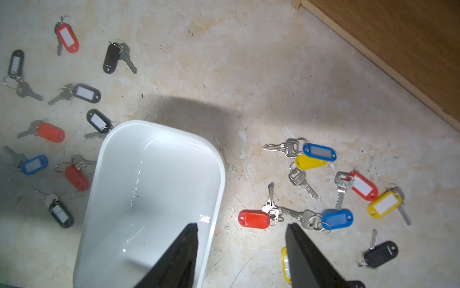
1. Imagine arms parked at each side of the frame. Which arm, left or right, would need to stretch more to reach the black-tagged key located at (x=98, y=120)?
Right
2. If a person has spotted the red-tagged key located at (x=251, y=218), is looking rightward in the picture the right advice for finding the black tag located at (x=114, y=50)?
No
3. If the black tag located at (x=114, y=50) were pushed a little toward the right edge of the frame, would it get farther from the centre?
No
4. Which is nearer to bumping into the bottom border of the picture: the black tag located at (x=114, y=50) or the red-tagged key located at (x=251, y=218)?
The red-tagged key
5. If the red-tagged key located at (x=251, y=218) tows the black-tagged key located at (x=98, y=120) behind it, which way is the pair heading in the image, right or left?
Right
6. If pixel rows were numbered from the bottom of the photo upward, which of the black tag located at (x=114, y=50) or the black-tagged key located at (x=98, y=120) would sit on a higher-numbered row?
The black tag
